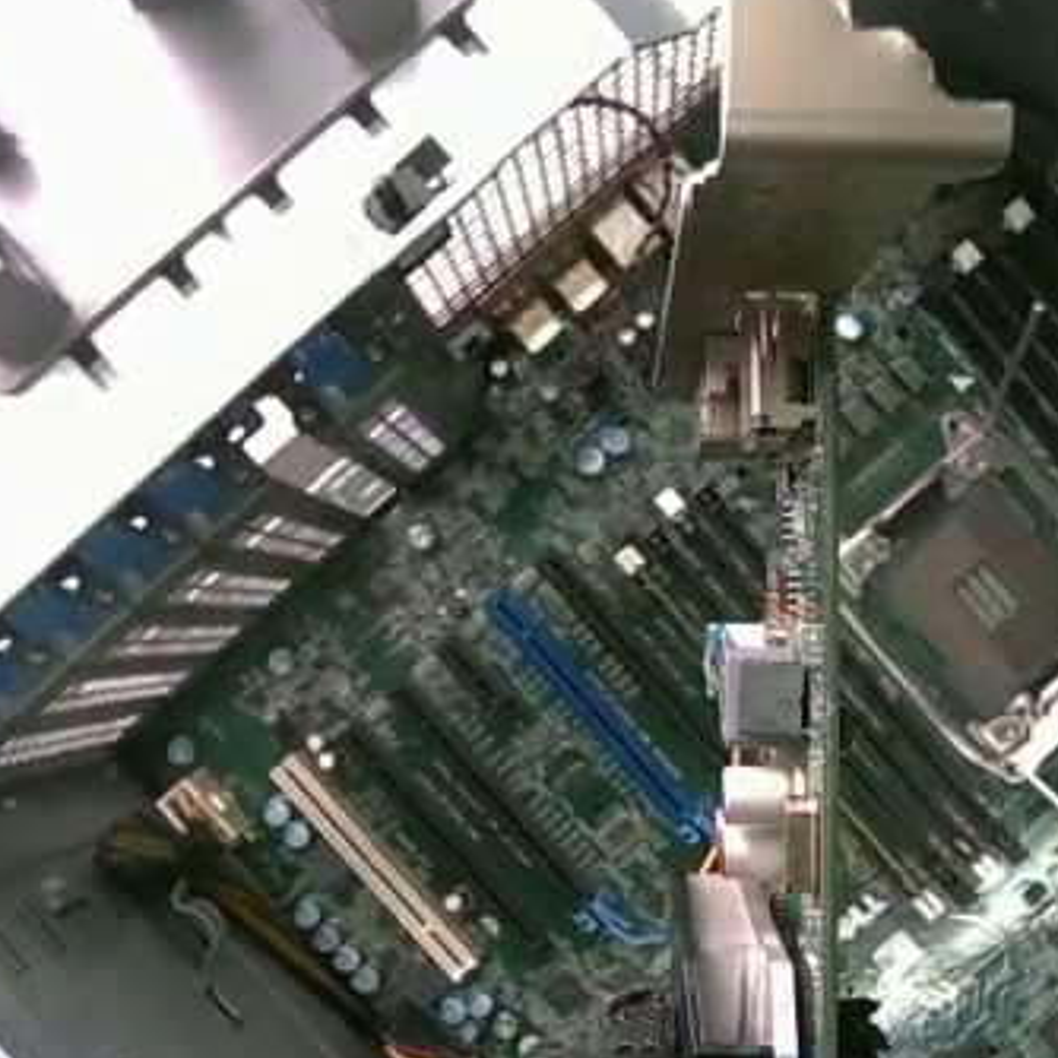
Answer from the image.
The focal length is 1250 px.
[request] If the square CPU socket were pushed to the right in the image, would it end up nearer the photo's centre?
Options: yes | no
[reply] no
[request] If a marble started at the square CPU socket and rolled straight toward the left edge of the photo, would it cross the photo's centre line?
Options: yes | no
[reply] yes
